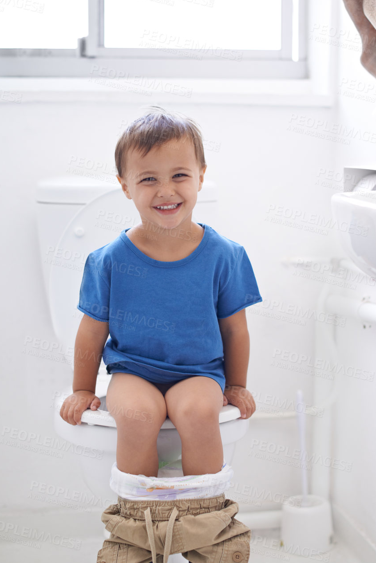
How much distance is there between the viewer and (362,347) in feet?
4.84

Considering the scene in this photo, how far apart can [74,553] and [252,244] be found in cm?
83

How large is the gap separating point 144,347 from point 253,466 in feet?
2.32

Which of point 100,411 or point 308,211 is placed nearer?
point 100,411

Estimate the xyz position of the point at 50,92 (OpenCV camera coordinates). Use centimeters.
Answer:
(-31, -42, 148)

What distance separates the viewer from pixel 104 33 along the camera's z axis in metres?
1.66

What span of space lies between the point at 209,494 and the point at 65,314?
56 cm

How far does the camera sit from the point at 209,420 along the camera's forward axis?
0.99 metres

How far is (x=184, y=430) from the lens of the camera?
98cm

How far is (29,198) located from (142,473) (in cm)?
77

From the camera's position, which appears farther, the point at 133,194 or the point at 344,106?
the point at 344,106

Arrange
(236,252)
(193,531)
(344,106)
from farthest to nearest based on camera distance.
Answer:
1. (344,106)
2. (236,252)
3. (193,531)

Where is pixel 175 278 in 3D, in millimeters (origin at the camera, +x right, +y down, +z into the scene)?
(-20, -5, 1094)

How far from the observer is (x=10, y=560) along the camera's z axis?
4.92 feet

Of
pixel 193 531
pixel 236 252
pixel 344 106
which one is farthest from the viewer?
pixel 344 106

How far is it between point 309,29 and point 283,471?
1.14 metres

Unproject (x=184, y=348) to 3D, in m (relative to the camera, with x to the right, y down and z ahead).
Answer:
(-0.01, 0.11, 1.08)

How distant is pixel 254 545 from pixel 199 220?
79 centimetres

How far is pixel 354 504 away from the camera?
5.05 feet

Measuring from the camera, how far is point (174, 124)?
1041 millimetres

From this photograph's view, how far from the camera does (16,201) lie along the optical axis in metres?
1.51

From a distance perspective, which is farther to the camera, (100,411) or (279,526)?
(279,526)

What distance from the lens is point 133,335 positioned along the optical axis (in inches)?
42.6
